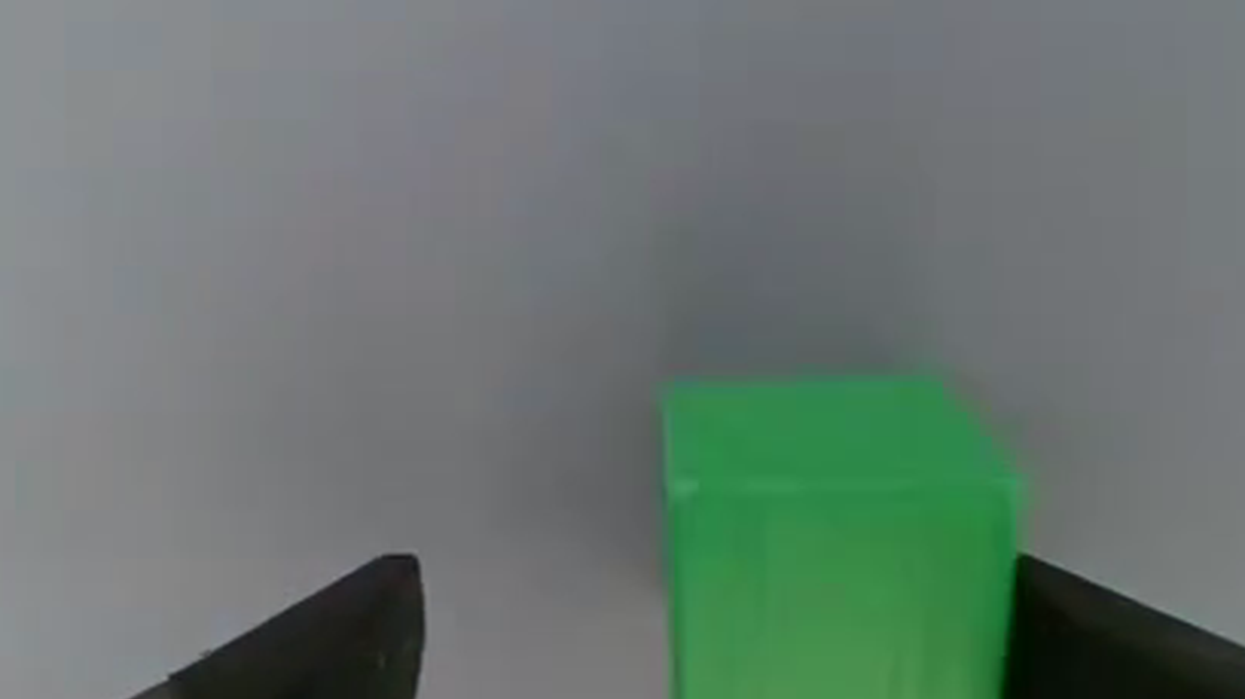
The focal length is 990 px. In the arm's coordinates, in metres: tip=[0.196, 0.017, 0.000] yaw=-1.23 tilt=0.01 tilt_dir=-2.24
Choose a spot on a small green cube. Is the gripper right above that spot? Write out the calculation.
Small green cube: pixel (831, 575)
Where the gripper would land: (700, 606)
Offset right in the image ≈ 0.009 m
Offset up in the image ≈ 0.014 m
Image right, in the arm's axes = (cos(yaw), sin(yaw)) = (cos(-1.23), sin(-1.23)) = (0.334, -0.942)
Image up, in the arm's axes = (-sin(yaw), cos(yaw)) = (0.942, 0.334)
Move = offset right × image right + offset up × image up = 0.009 × (0.334, -0.942) + 0.014 × (0.942, 0.334) = (0.016, -0.004) m
Goal = tip + move = (0.196, 0.017) + (0.016, -0.004) = (0.212, 0.013) m
Length of the move = √(0.016² + (-0.004)²) = 0.016 m
Lined up (within 0.02 m)? 0.016 < 0.02, so yes
